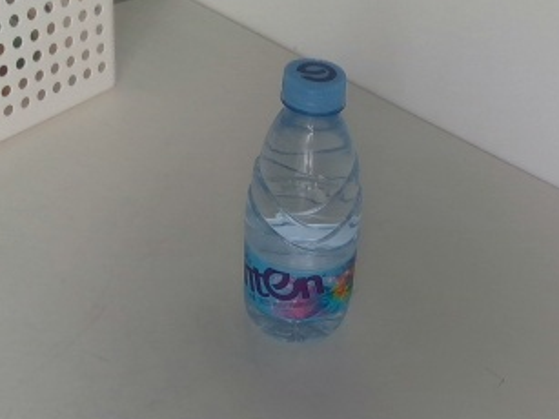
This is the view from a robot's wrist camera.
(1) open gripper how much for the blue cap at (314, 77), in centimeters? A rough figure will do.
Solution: 3 cm
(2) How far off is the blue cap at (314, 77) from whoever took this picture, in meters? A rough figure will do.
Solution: 0.41 m
